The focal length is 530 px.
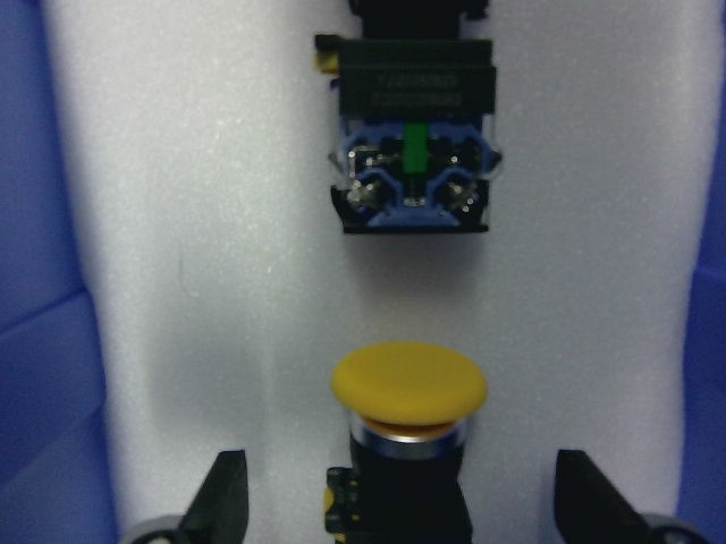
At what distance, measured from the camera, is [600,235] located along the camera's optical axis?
0.479 feet

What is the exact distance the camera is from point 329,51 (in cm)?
10.7

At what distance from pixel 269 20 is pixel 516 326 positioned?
0.106 m

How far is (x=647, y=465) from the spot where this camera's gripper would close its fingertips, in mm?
74

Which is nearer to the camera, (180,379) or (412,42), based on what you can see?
(412,42)

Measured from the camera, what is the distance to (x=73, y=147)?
0.137 m

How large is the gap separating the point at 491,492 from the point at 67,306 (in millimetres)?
132

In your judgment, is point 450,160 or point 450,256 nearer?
point 450,160

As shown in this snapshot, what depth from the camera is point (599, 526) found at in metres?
0.116

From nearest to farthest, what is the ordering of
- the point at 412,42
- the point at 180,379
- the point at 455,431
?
the point at 412,42 < the point at 455,431 < the point at 180,379

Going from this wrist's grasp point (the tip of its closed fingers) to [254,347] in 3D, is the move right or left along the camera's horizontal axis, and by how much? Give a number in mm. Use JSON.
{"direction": "left", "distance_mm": 44}

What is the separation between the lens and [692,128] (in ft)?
0.456

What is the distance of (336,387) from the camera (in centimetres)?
13.5

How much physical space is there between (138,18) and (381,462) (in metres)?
0.125

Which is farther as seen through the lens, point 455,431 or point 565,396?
point 565,396

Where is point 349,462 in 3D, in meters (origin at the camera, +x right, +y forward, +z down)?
(-0.005, 0.159, 0.057)

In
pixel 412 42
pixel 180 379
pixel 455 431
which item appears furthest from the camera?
pixel 180 379

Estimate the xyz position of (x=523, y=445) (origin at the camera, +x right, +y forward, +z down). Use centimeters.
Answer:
(4.8, 15.9, 5.2)

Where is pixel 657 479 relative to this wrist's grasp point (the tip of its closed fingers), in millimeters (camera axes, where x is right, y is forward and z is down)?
(77, 2, 6)

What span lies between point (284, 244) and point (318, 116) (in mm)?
35

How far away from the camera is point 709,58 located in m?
0.135

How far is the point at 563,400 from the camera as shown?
156 mm

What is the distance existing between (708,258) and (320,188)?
10.7 centimetres

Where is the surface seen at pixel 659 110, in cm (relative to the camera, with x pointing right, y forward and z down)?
(7.8, 13.9, -4.3)

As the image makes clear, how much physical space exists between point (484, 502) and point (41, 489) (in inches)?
4.79

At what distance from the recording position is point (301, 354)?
151 millimetres
